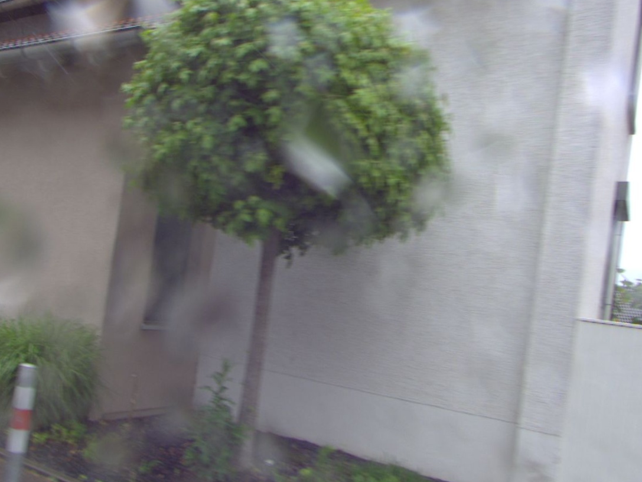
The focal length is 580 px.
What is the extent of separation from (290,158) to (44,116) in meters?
3.81

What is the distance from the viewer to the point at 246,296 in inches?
260

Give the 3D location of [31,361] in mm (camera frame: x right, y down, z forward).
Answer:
(-2430, 958, 4676)

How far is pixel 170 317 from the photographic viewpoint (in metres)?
6.61

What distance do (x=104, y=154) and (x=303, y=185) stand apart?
2658mm

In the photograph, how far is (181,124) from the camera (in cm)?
412

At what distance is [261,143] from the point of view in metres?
3.84

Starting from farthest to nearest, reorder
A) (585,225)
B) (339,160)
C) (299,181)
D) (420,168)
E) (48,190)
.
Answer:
(48,190) → (585,225) → (420,168) → (299,181) → (339,160)

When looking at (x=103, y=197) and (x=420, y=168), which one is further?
(x=103, y=197)

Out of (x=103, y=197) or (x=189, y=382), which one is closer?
(x=103, y=197)

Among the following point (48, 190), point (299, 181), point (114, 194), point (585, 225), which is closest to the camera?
point (299, 181)

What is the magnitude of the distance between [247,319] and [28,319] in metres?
2.37

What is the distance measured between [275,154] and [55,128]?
3583 millimetres

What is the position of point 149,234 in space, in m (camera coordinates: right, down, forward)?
(-1.79, -0.06, 5.98)

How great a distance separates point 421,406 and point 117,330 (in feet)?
10.0

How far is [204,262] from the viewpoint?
22.3 feet

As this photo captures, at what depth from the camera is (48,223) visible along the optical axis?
242 inches

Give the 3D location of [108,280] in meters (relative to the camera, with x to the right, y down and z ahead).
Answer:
(-2.09, 0.37, 5.58)

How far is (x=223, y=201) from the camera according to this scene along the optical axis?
13.1 ft

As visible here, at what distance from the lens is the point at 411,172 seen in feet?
14.6

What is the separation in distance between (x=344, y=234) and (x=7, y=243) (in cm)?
423

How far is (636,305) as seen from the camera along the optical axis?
32.1 feet

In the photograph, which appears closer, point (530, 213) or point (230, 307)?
point (530, 213)
